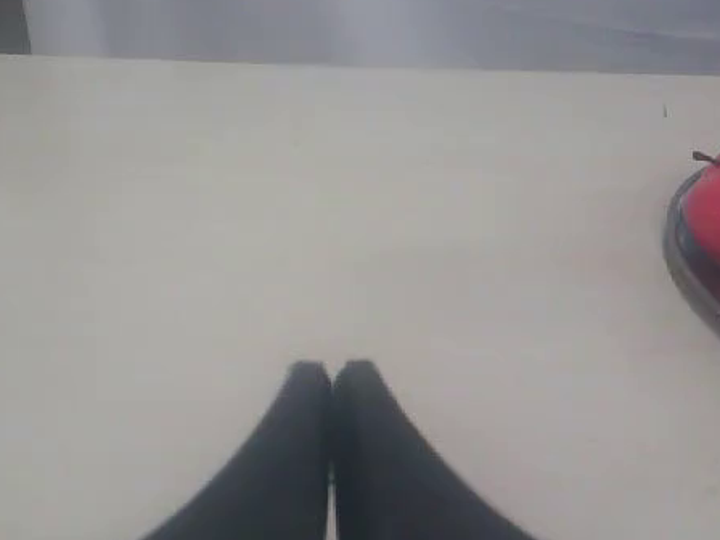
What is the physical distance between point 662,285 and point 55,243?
1.101 ft

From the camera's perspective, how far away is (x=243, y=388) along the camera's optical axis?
1.182 feet

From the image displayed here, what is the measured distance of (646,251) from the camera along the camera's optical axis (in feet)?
1.483

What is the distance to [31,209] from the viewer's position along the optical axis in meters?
0.478

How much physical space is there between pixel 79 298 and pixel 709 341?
0.315 m

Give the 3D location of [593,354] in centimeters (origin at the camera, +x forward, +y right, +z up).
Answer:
(38.3, 11.1, -4.0)

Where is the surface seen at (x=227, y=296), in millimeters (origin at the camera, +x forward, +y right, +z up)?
(412, -69, -14)

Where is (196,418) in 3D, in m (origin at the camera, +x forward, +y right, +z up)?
(0.346, -0.071, -0.064)

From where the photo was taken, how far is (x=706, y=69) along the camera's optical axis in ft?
3.215

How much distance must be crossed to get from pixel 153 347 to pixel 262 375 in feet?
0.188

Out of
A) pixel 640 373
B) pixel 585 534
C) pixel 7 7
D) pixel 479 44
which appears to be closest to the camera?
pixel 585 534

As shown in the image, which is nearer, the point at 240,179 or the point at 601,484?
the point at 601,484

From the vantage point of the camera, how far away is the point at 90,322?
395 millimetres

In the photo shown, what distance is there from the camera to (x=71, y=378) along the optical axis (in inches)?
14.38

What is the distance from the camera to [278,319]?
1.310 feet

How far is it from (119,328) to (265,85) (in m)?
0.306

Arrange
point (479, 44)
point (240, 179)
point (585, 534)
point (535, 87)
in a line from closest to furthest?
point (585, 534)
point (240, 179)
point (535, 87)
point (479, 44)

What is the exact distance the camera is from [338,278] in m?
0.426

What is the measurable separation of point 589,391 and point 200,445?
173 mm

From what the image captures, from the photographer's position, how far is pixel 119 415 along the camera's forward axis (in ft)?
1.140

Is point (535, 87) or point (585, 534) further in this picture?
point (535, 87)

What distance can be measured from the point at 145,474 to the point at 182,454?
0.054 ft
